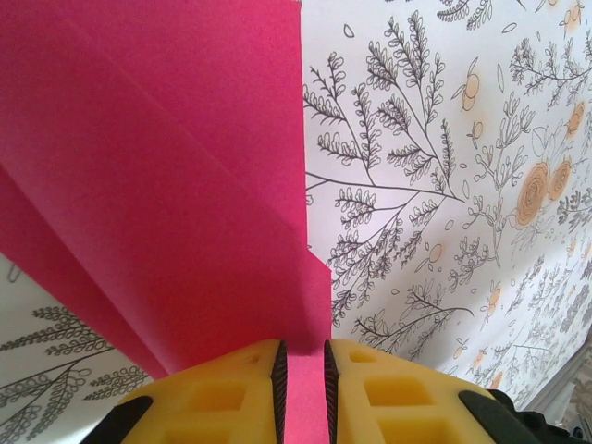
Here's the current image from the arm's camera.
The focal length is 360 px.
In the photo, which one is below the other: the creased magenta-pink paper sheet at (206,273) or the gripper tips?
the gripper tips
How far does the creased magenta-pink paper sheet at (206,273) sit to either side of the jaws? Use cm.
2.1 cm left
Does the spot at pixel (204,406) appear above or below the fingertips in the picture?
below
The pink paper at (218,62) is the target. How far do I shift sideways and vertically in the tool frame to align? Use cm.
1.7 cm left, 6.9 cm up
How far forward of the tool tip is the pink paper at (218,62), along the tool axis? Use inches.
0.2 in
